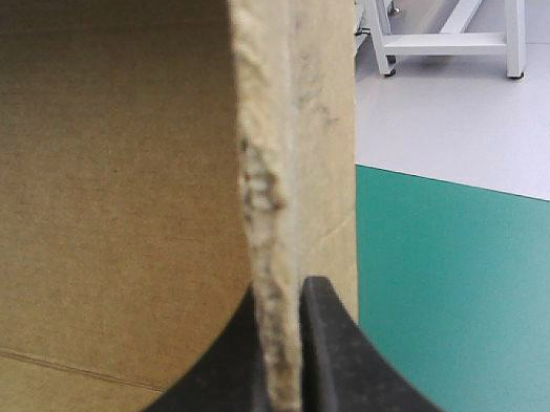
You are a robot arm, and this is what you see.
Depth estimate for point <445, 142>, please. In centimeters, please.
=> Roughly 192.9 centimeters from the viewpoint.
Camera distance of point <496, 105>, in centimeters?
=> I'd say 196.4 centimeters.
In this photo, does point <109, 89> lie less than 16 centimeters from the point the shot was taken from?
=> no
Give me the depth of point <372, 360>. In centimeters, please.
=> Estimated at 8.5 centimeters.
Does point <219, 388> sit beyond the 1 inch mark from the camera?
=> yes
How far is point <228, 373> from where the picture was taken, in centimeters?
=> The camera is 8.0 centimeters from point <228, 373>.
